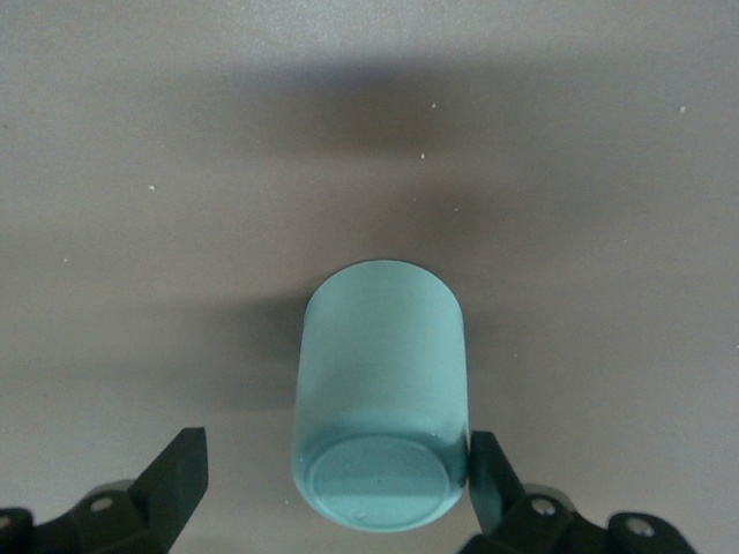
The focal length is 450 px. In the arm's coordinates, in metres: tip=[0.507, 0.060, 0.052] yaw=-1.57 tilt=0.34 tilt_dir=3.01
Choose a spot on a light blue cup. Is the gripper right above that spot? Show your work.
Light blue cup: pixel (381, 404)
Spot straight below the gripper: (342, 441)
Offset right in the image ≈ 0.015 m
Offset up in the image ≈ 0.035 m
Image right, in the arm's axes = (cos(yaw), sin(yaw)) = (cos(-1.57), sin(-1.57)) = (0.001, -1.000)
Image up, in the arm's axes = (-sin(yaw), cos(yaw)) = (1.000, 0.001)
Move = offset right * image right + offset up * image up = 0.015 * (0.001, -1.000) + 0.035 * (1.000, 0.001) = (0.035, -0.015) m
New position = tip + move = (0.507, 0.060) + (0.035, -0.015) = (0.542, 0.045) m
Distance to move = sqrt(0.035^2 + (-0.015)^2) = 0.038 m
Lined up (within 0.02 m)? 0.038 >= 0.02, so no
